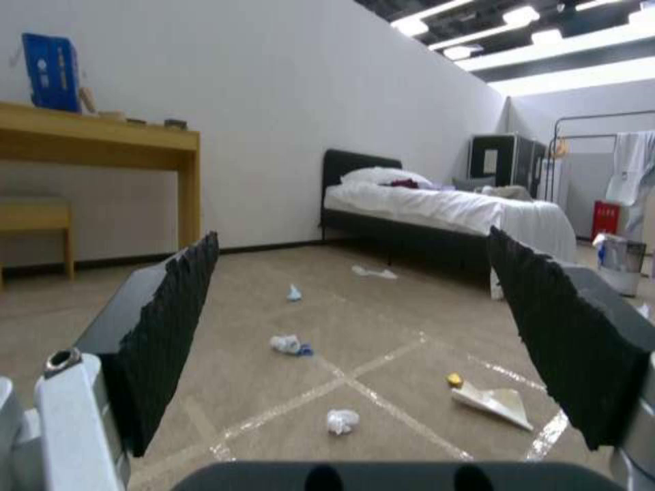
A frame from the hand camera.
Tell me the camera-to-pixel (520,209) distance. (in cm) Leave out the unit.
250
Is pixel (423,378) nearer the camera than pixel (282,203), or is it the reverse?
pixel (423,378)
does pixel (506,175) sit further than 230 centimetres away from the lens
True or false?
true
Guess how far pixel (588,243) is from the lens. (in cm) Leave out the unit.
518
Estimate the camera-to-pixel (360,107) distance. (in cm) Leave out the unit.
405
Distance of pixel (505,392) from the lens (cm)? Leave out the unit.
117
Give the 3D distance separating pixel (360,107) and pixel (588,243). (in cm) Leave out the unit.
407
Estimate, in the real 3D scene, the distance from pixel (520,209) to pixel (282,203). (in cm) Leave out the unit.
213
